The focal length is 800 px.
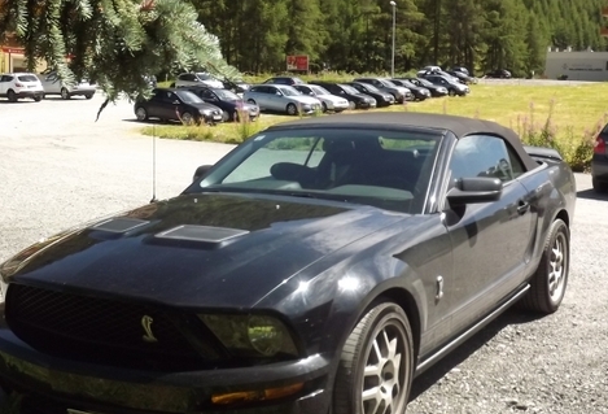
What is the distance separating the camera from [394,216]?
4167 mm

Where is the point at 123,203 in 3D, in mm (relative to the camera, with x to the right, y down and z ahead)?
(-2603, -55, 11675)

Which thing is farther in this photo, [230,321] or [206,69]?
[206,69]

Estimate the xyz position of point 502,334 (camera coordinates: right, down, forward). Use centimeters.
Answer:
(139, 89, 554)

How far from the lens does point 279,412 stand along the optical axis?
3105 millimetres

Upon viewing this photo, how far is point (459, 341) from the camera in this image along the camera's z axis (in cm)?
442

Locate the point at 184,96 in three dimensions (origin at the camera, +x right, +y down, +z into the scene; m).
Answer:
(-4.76, -4.40, 32.23)

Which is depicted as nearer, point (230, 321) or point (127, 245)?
point (230, 321)

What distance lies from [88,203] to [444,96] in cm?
5105

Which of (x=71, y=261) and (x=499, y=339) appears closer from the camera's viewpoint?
(x=71, y=261)

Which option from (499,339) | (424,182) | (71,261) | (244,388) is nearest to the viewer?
(244,388)

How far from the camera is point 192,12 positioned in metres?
4.83

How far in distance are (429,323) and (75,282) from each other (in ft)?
5.62

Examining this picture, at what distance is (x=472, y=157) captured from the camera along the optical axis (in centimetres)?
502

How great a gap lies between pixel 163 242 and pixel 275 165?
1375mm

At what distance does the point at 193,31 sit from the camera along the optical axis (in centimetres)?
480

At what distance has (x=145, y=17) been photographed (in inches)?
188

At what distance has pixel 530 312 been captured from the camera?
6018 mm

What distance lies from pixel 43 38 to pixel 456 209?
2.53 m

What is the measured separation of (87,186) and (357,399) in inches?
437

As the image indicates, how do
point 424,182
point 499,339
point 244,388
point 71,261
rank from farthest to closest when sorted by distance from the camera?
point 499,339, point 424,182, point 71,261, point 244,388

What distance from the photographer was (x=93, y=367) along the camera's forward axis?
319 cm

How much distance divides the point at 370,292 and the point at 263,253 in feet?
1.63
